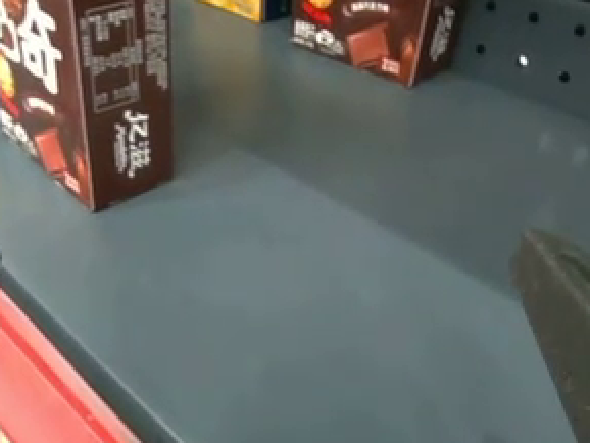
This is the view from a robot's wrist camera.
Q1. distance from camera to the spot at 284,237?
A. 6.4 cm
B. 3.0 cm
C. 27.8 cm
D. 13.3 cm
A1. C. 27.8 cm

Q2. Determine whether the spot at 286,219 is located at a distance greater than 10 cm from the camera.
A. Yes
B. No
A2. A. Yes

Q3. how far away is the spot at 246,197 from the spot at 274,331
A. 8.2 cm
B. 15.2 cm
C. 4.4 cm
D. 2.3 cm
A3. A. 8.2 cm

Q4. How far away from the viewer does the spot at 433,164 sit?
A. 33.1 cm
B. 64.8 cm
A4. A. 33.1 cm

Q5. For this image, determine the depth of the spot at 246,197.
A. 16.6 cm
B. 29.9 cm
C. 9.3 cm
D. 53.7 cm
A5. B. 29.9 cm

